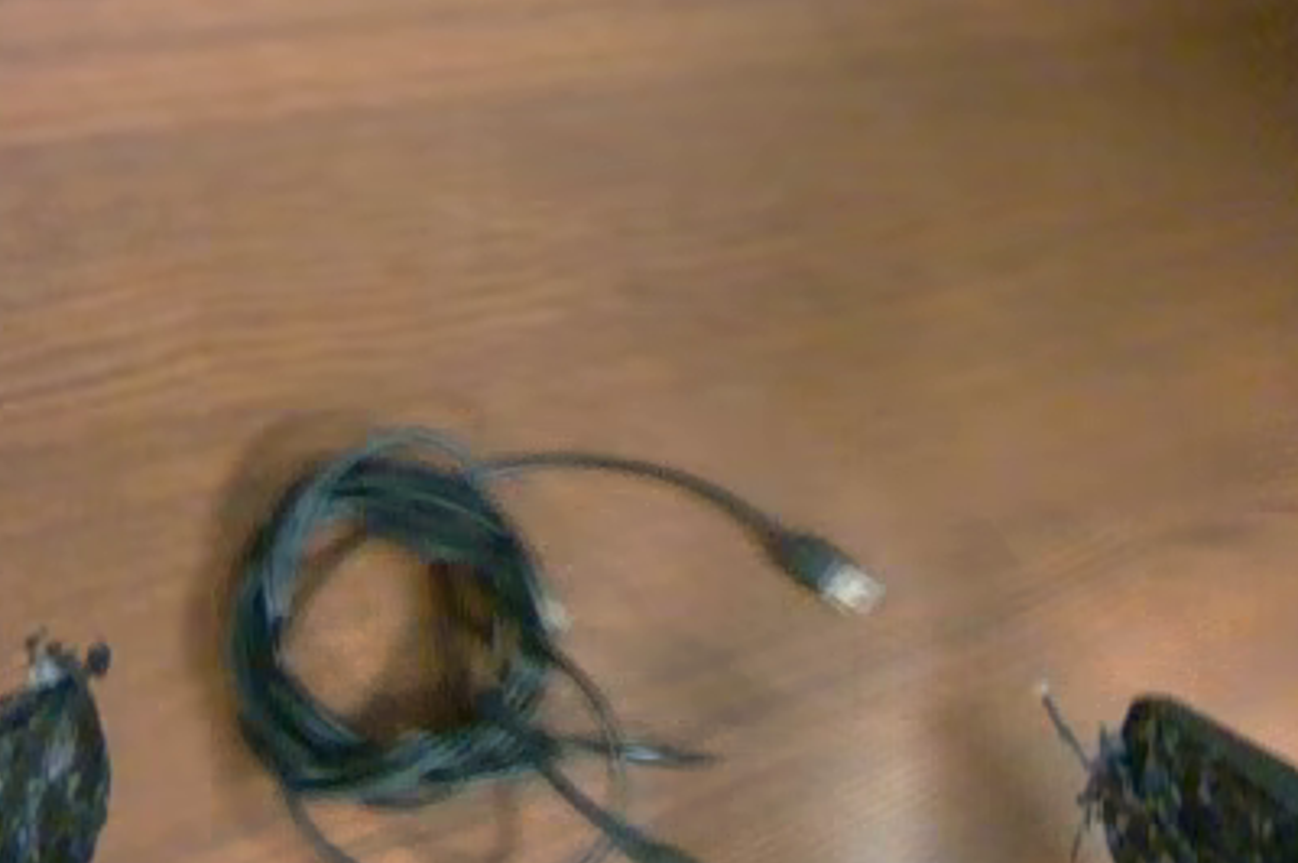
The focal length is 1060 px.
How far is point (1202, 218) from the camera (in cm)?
54.2
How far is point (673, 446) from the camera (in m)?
0.376
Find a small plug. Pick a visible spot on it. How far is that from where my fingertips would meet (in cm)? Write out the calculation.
Where the fingertips would meet: at (617, 744), depth ≈ 9.5 cm
Small plug: at (809, 559), depth ≈ 37.0 cm
Ahead = object depth − fingertip depth = 37.0 − 9.5 = 27.5 cm
Right of the fingertips ≈ 6.4 cm
Down from the fingertips ≈ 3.2 cm
Distance = √(ahead² + right² + down²) = √(27.5² + 6.4² + 3.2²) = 28.4 cm
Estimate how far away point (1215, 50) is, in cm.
62.2
